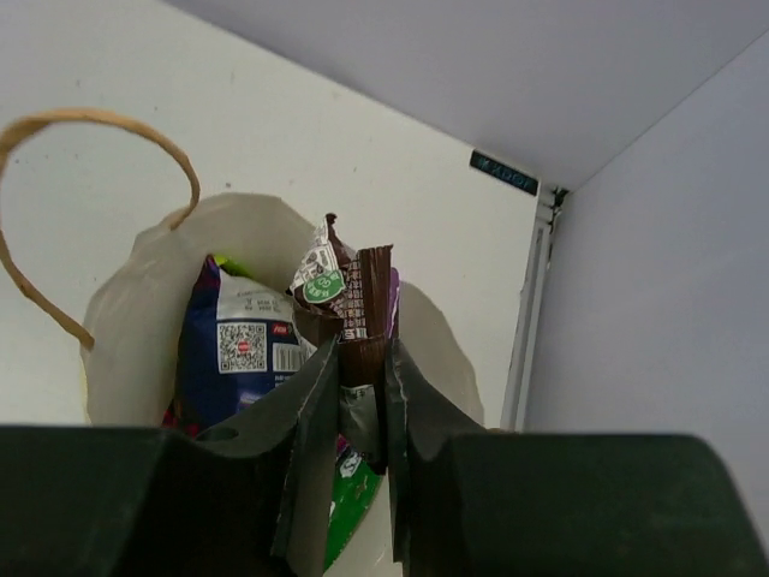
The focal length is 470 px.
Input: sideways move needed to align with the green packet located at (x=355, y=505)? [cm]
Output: Left by 1.4cm
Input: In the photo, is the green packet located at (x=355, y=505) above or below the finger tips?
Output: Below
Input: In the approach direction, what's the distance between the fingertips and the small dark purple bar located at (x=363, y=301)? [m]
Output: 0.012m
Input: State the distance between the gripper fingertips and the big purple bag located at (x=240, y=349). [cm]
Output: 17.8cm
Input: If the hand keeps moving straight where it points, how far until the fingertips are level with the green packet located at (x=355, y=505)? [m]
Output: 0.010m
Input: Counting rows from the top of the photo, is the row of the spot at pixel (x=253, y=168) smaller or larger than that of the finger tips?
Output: Smaller
